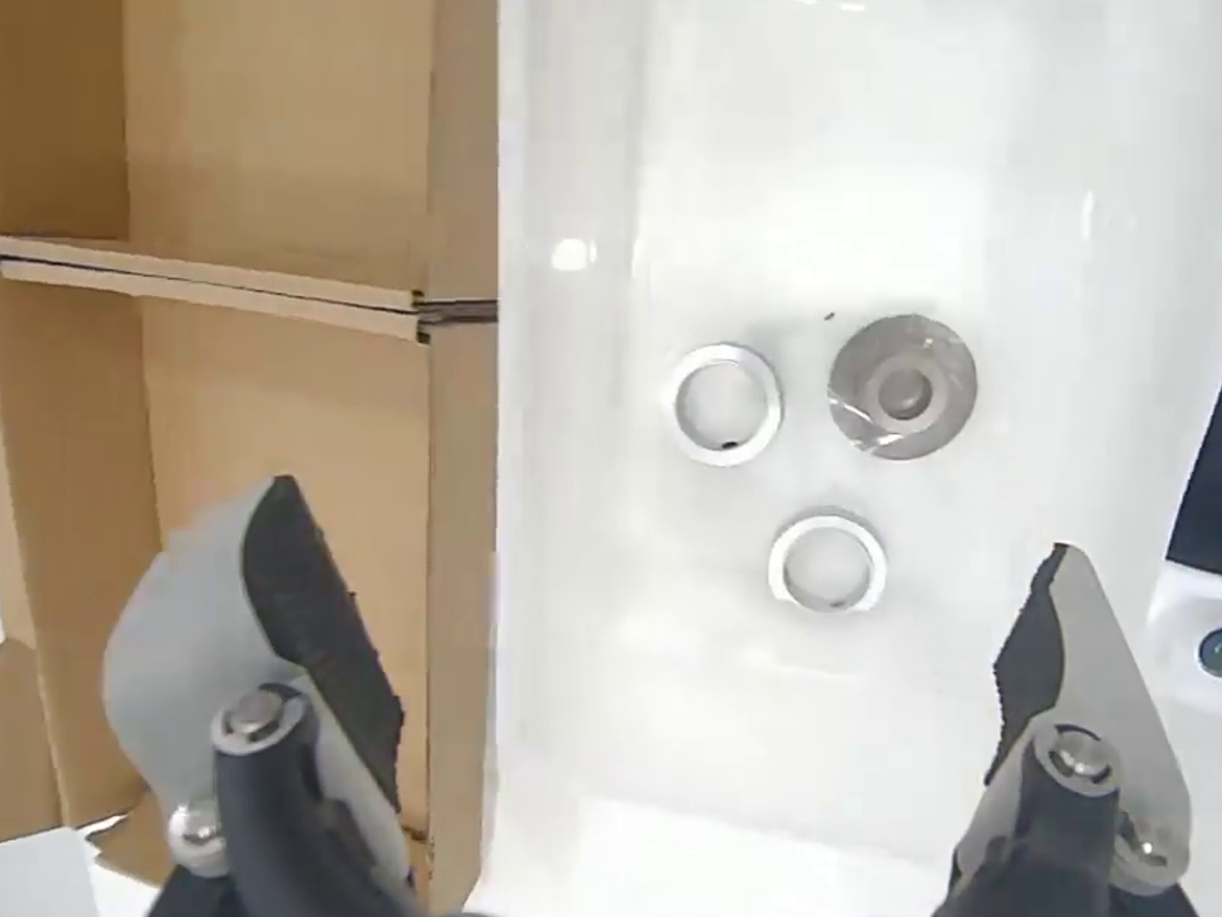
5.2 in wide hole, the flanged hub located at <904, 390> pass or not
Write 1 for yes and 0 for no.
1
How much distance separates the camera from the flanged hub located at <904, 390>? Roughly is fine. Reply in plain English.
Looks like 10 in.
